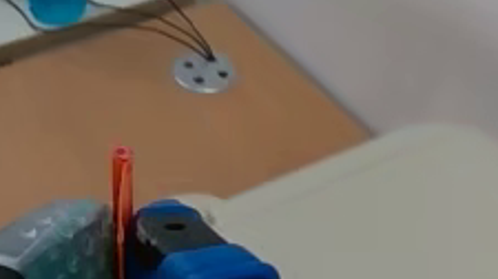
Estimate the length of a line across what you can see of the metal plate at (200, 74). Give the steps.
Physical size: about 7.1 cm
Edges: (173, 74), (235, 74)
Apparent size = 235 - 173 = 62 px
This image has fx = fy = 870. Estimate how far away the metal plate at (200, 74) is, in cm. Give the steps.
Distance = focal length * physical size / apparent size = 870 * 7.1 / 62 = 99.6 cm
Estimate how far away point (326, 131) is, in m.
0.940
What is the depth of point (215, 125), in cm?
94.0
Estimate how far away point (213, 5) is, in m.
1.089
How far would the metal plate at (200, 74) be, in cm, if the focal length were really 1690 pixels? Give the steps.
Distance = focal length * physical size / apparent size = 1690 * 7.1 / 62 = 193.5 cm
